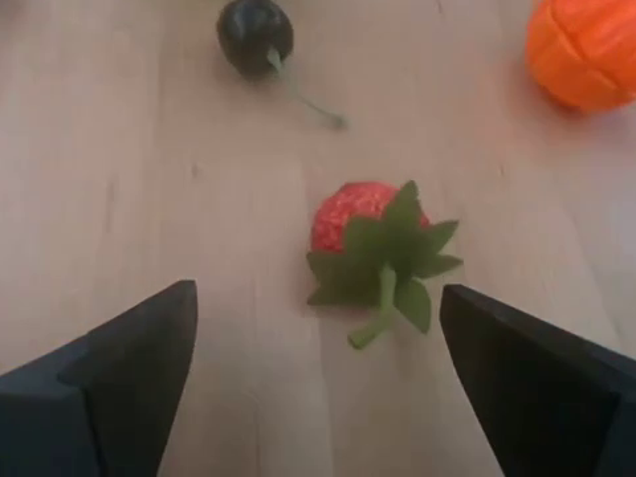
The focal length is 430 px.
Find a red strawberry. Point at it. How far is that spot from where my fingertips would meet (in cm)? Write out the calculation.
Where the fingertips would meet: pixel (323, 308), depth ≈ 10.9 cm
Red strawberry: pixel (370, 228), depth ≈ 9.7 cm
Ahead = object depth − fingertip depth = 9.7 − 10.9 = -1.2 cm
Right of the fingertips ≈ 0.9 cm
Down from the fingertips ≈ -2.0 cm
Straight-line distance = √(ahead² + right² + down²) = √((-1.2)² + 0.9² + (-2.0)²) = 2.5 cm
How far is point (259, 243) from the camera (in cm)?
12.7
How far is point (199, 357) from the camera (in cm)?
10.9
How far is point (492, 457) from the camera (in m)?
0.110
